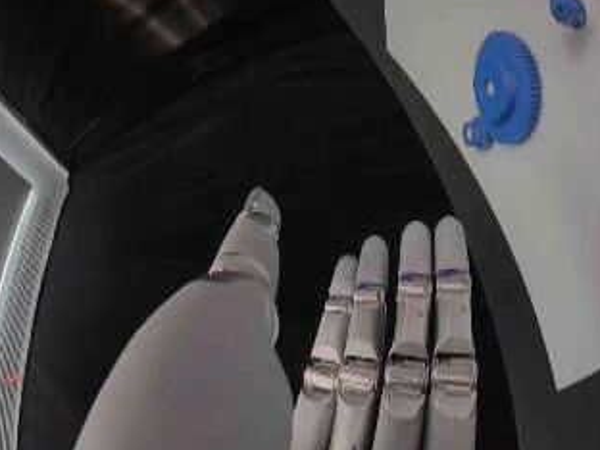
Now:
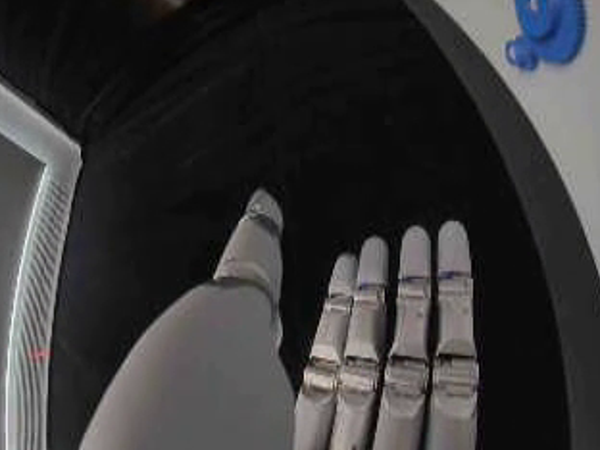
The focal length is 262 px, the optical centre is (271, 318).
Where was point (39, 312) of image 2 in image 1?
[15, 335]
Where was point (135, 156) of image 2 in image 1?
[121, 190]
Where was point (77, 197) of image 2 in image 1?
[61, 223]
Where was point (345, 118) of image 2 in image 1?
[323, 172]
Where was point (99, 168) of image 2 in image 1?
[84, 197]
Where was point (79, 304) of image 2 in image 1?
[57, 332]
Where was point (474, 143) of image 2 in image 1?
[445, 199]
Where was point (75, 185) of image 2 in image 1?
[60, 211]
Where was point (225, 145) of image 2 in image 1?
[208, 189]
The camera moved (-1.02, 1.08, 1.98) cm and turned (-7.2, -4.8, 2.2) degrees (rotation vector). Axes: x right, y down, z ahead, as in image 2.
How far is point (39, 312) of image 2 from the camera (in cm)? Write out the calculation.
Match in image 1: (15, 335)
Lens distortion: too large to triangulate
Depth by eye ≈ 104.5 cm
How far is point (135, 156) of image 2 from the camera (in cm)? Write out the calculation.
Match in image 1: (121, 190)
Lens distortion: too large to triangulate
Depth by eye ≈ 104.1 cm
